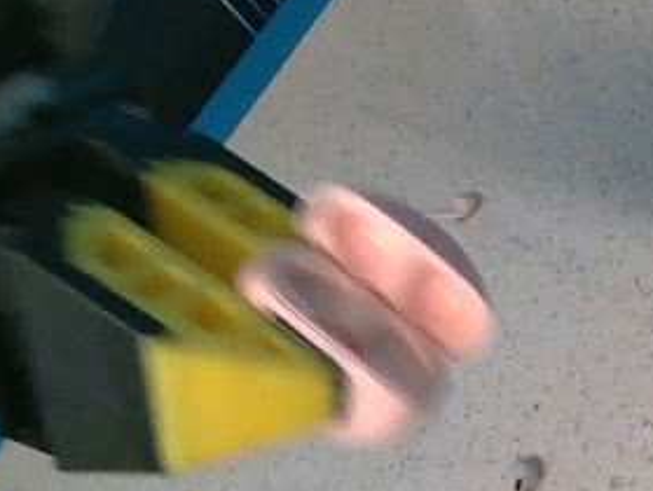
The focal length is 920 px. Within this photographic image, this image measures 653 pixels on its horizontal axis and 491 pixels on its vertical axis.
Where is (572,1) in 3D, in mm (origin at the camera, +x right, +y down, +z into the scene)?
(168, -166, 627)

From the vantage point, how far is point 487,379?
494 millimetres

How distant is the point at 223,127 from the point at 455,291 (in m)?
0.628

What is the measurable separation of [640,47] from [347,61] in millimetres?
250

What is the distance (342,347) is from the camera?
189 mm

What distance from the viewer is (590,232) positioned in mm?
509

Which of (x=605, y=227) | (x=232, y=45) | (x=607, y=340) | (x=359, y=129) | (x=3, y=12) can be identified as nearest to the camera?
(x=3, y=12)

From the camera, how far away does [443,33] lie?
0.689 metres

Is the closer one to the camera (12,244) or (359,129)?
(12,244)

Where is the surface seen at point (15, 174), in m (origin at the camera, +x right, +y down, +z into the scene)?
(-0.065, -0.014, 0.209)

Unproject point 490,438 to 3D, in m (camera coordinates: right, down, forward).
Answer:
(0.087, 0.102, 0.473)

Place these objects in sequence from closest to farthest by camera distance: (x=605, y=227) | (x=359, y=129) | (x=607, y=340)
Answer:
(x=607, y=340), (x=605, y=227), (x=359, y=129)

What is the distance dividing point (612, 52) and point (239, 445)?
46.3 cm

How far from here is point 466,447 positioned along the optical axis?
0.477 metres

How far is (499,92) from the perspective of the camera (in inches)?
24.32

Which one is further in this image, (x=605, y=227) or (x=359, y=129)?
(x=359, y=129)

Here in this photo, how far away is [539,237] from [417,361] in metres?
0.351

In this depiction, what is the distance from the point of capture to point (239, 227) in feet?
0.703

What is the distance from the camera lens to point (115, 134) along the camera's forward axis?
0.228 metres

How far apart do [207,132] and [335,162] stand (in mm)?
179

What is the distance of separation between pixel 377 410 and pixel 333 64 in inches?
23.09

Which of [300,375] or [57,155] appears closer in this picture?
[300,375]

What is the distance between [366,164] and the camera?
25.92 inches
